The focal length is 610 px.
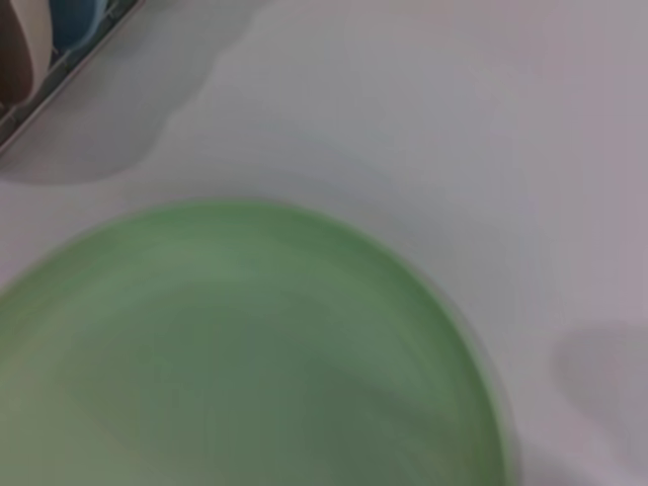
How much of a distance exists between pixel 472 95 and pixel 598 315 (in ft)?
0.40

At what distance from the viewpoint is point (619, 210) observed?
281 millimetres

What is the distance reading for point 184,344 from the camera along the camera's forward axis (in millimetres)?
262

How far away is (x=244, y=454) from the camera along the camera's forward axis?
0.800ft

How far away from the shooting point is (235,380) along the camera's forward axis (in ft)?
0.84

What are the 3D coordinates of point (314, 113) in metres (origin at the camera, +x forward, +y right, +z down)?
(0.309, -0.008, -0.066)

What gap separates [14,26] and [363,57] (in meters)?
0.17

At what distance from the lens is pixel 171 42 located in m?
0.33

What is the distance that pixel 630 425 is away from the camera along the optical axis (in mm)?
243

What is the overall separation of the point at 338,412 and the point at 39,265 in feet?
0.49

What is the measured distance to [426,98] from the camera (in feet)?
1.02

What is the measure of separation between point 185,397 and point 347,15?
216mm

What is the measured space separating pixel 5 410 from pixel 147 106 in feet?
0.52

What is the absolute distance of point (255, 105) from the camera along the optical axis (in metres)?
0.31

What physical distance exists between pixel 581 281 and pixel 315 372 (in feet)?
0.40

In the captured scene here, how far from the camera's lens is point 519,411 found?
0.25 metres

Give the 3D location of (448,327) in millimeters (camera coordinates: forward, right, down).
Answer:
(262, 50, 35)

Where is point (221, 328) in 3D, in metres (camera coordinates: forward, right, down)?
(0.265, -0.047, 0.036)
